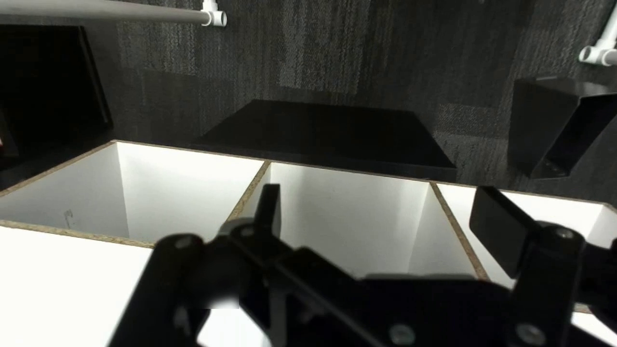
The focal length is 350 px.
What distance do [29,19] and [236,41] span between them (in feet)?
2.134

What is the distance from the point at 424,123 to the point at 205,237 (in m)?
0.740

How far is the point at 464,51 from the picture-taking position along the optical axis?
1012 millimetres

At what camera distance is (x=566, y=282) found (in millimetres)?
85

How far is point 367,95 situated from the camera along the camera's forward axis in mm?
1088

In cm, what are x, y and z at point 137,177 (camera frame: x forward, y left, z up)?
(70.2, 34.3, -0.4)

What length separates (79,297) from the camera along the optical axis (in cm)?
42.2

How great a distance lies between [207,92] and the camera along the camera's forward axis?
1.142 meters

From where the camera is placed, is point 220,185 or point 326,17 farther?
point 326,17

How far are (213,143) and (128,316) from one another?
650mm

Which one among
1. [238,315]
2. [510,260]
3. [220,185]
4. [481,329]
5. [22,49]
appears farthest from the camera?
[22,49]

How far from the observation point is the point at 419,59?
40.70 inches

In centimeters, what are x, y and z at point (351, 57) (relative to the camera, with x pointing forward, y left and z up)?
(105.1, -12.4, 35.0)

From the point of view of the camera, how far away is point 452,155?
113.6cm

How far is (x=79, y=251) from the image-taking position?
0.396 meters

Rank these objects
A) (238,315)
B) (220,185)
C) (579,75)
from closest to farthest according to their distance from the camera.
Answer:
(238,315) → (220,185) → (579,75)

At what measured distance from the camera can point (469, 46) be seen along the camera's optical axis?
1.007 m

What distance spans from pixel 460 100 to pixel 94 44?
3.784 feet

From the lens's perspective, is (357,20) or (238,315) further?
(357,20)

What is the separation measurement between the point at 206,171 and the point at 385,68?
64.7cm

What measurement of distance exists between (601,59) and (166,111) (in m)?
1.283

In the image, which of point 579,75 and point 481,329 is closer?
point 481,329

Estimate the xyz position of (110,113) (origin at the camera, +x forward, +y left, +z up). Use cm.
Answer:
(121.1, 68.2, 21.2)
